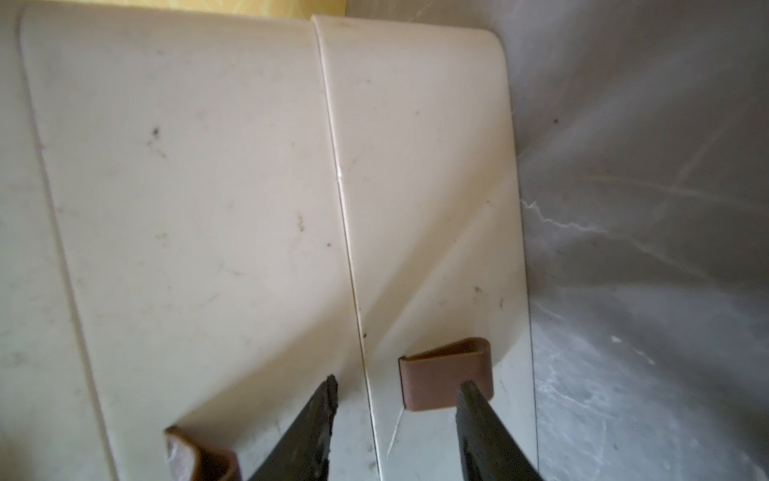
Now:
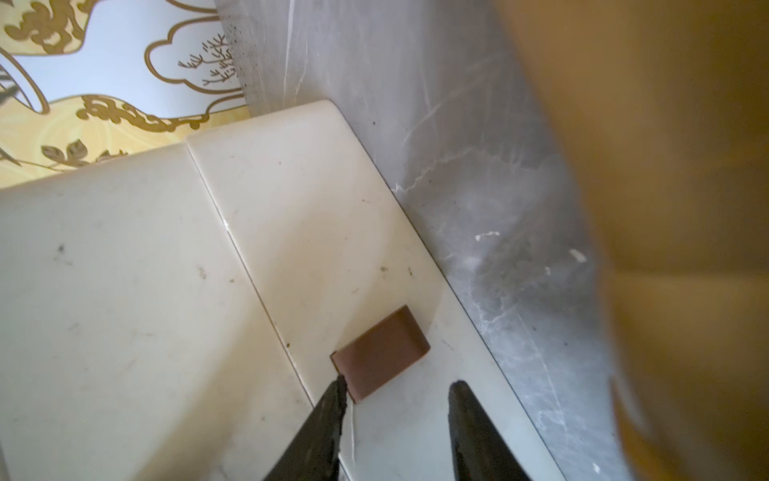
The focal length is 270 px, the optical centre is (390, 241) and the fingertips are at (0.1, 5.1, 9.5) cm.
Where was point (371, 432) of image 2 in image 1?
[410, 437]
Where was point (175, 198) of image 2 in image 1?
[292, 113]
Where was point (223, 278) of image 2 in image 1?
[321, 239]
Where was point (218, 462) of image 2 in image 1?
[275, 416]
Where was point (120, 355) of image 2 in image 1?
[204, 285]
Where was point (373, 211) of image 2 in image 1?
[493, 218]
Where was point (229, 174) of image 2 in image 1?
[357, 103]
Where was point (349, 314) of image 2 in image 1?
[428, 324]
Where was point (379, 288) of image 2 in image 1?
[465, 308]
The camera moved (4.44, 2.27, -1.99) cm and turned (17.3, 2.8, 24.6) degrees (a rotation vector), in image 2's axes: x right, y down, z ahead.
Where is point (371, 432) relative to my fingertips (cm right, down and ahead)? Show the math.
Match in image 1: (410, 437)
Lens distortion: small
Corrected for the turn = (410, 437) rotated by (-17.3, -2.8, -24.6) degrees = (527, 559)
Shift in x = 527 - 371 = 156 px
Pixels from centre = 527 - 390 = 137 px
Depth = (focal length * move right - pixels from centre * move ahead) / shift = (270 * 4.44 - 137 * (-1.99)) / 156 = (1198.8 - (-272.63)) / 156 = 1471.43 / 156 = 9.4 cm
Right of the camera ≈ -0.7 cm
Down from the camera ≈ 6.2 cm
From the fingertips = (right, down, depth) - fingertips = (-0.7, 6.2, 9.4) - (0.1, 5.1, 9.5) = (-0.8, 1.1, -0.1) cm
Between the fingers? yes
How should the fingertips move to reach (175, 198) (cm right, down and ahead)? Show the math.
Match in image 1: (292, 113)
Lens distortion: small
Corrected for the turn = (292, 113) rotated by (-17.3, -2.8, -24.6) degrees = (258, 250)
Shift in x = 258 - 175 = 83 px
Pixels from centre = 258 - 390 = -132 px
Depth = (focal length * move right - pixels from centre * move ahead) / shift = (270 * 4.44 - (-132) * (-1.99)) / 83 = (1198.8 - 262.68) / 83 = 936.12 / 83 = 11.3 cm
Right of the camera = (x - centre x) * depth / focal length = (175 - 390) * 11.3 / 270 = -9.0 cm
Down from the camera = (y - centre y) * depth / focal length = (198 - 241) * 11.3 / 270 = -1.8 cm
From the fingertips = (right, down, depth) - fingertips = (-9.0, -1.8, 11.3) - (0.1, 5.1, 9.5) = (-9.1, -6.9, 1.8) cm
Between the fingers? no
